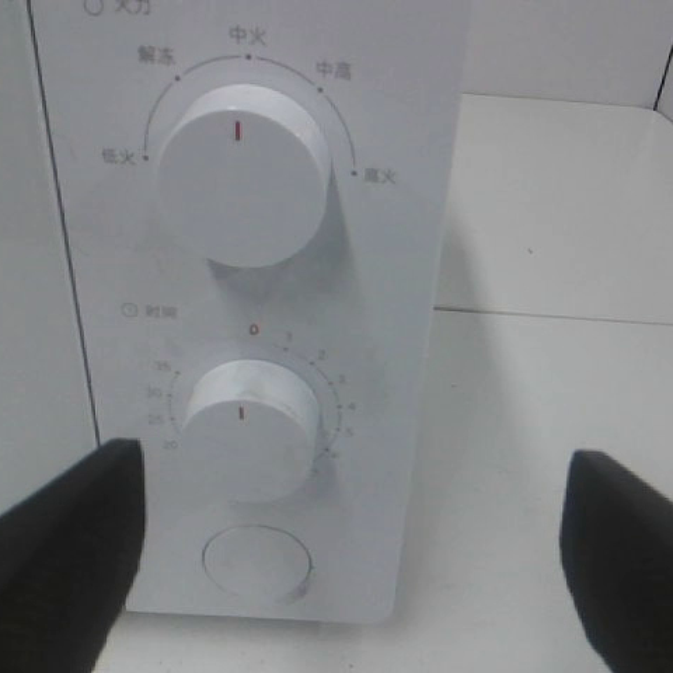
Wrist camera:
[request] Looking down the gripper's axis, how far ahead of the tips is the round button at pixel 257,564? Tell me briefly.
[reply] 88 mm or so.
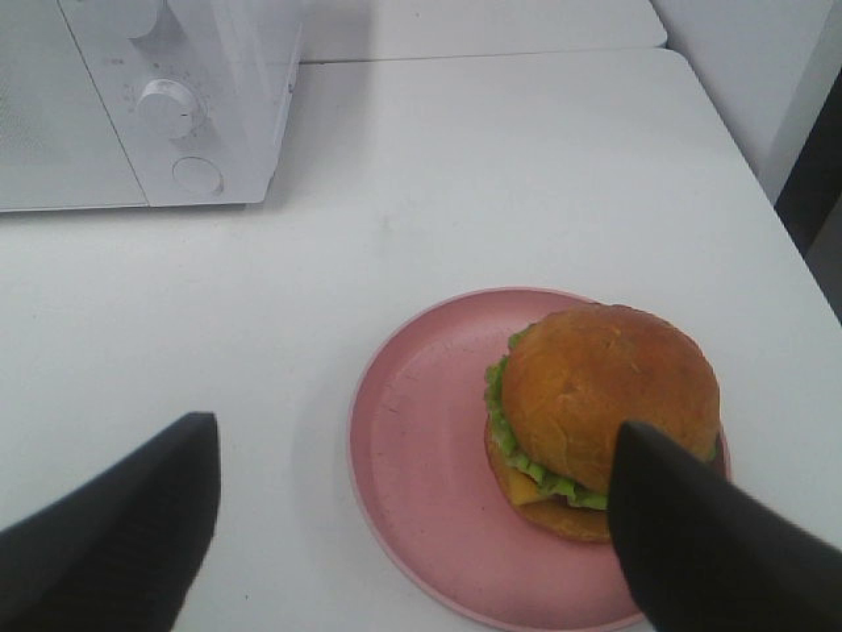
[request] Looking down the gripper's axis, how far ahead of the tips is the burger at pixel 599,396? Tell me briefly.
[reply] 152 mm or so.
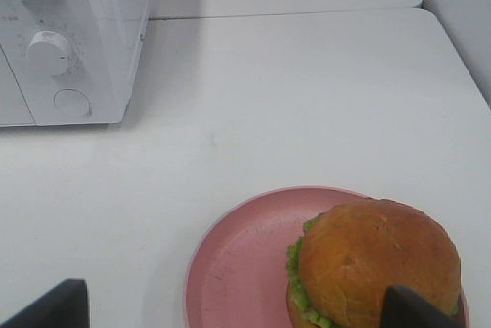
[request] Looking down the gripper's axis, how far ahead of the tips is the round pink plate at pixel 239,306? Tell me briefly.
[reply] 216 mm or so.
